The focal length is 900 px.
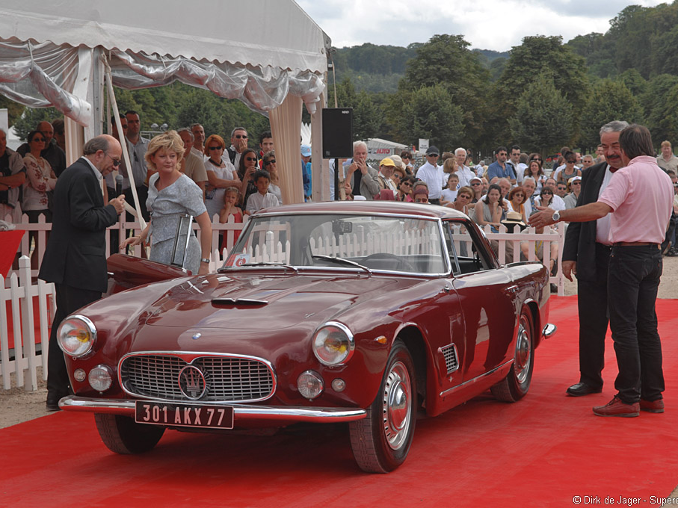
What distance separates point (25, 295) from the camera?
765 centimetres

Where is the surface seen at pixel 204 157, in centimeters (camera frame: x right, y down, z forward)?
(-200, -144, 1342)

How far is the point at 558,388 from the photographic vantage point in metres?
7.37

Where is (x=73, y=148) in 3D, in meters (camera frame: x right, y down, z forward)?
(-2.84, -1.13, 9.65)

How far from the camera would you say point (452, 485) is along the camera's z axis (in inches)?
182

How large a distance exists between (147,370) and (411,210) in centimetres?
220

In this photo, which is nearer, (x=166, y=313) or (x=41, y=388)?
(x=166, y=313)

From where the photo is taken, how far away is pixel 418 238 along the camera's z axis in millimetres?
5962

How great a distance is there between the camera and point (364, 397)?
458 centimetres

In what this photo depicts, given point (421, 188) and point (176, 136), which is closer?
point (176, 136)

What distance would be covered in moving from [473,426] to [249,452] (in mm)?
1574

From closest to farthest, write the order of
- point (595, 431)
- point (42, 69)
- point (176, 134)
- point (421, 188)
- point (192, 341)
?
point (192, 341)
point (595, 431)
point (176, 134)
point (42, 69)
point (421, 188)

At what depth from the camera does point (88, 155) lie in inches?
262

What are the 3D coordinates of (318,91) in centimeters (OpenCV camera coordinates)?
(-29, -228, 1267)

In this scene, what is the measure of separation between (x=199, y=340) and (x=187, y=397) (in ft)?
1.02

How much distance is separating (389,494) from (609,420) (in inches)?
94.5

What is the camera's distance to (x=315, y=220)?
6085mm

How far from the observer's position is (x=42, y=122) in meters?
13.3

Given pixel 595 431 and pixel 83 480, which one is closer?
pixel 83 480

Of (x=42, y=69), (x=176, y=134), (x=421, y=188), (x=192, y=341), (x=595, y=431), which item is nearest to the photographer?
(x=192, y=341)

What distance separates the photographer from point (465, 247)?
7452 mm

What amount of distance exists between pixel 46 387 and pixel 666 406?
5053mm

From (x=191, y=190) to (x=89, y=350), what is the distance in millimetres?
2425
